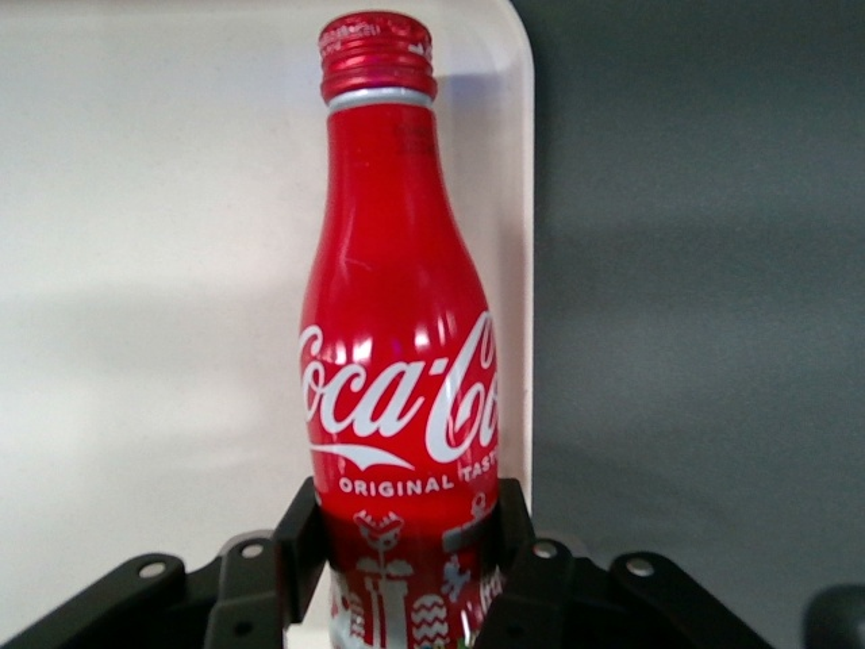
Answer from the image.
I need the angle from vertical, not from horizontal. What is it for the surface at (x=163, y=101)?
around 89°

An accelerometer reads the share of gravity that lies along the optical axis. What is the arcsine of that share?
around 79°

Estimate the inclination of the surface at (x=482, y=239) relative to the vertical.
around 90°

